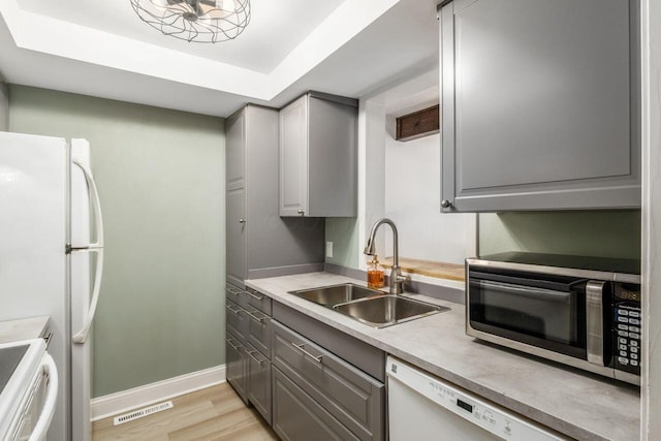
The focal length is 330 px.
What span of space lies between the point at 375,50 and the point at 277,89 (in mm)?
814

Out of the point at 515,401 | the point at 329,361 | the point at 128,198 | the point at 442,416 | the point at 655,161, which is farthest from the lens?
the point at 128,198

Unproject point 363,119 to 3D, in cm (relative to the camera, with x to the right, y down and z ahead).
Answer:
(23, -71, 231)

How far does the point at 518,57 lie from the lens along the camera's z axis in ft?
3.42

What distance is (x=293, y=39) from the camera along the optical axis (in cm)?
187

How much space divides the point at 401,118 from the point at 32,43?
3.00 metres

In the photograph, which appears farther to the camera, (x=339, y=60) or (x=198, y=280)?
(x=198, y=280)

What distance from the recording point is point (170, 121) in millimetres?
2482

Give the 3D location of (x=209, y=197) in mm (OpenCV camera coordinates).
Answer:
(-970, -182, 2643)

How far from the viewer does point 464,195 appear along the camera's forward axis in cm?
122

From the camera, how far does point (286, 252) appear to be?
8.20 feet

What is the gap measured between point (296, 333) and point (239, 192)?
119 cm

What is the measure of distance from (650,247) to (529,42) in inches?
30.4

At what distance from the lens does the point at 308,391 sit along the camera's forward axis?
63.1 inches

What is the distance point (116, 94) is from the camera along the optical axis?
2174 mm

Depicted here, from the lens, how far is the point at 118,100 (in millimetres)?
2293

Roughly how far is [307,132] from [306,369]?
1.40m

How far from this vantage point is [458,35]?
1.22 m

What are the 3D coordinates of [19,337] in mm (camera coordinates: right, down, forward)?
(-1193, 447, 1267)

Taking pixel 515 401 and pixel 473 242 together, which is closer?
pixel 515 401

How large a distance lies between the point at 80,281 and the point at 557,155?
2.06 m

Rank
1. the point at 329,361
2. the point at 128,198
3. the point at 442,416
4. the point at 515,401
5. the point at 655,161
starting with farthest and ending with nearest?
the point at 128,198 > the point at 329,361 > the point at 442,416 > the point at 515,401 > the point at 655,161

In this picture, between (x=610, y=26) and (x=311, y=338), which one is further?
(x=311, y=338)
